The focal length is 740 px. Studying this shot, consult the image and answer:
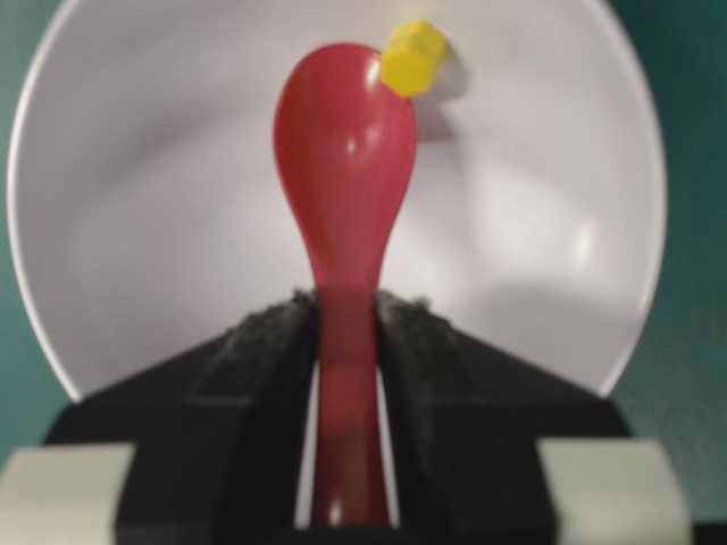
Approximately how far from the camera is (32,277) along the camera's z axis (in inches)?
7.43

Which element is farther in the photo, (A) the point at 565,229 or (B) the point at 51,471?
(A) the point at 565,229

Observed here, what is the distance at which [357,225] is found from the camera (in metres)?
0.17

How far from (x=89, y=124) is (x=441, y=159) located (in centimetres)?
10.4

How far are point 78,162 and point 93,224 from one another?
1.7 cm

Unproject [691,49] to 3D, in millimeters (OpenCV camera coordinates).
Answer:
(104, -74, 232)

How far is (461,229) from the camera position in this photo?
0.762 ft

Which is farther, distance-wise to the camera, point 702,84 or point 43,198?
point 702,84

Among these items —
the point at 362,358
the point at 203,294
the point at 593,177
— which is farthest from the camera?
the point at 203,294

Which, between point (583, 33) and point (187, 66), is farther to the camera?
point (187, 66)

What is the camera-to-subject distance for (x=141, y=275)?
21.9 centimetres

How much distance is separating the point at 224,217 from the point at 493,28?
3.93 inches

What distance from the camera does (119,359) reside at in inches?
8.12

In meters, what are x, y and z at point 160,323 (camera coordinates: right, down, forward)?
(-0.059, 0.012, 0.220)

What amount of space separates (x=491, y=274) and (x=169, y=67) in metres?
0.11

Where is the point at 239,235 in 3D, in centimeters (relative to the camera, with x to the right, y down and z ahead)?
(-3.9, -1.5, 23.8)

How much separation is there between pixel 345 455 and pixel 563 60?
0.11 m

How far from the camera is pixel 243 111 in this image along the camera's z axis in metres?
0.23

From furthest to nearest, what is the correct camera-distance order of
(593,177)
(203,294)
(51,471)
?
(203,294) → (593,177) → (51,471)

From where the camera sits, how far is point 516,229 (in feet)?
0.72

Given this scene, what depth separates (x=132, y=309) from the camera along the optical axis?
214mm

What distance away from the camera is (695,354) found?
246 millimetres

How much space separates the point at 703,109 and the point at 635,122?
78mm
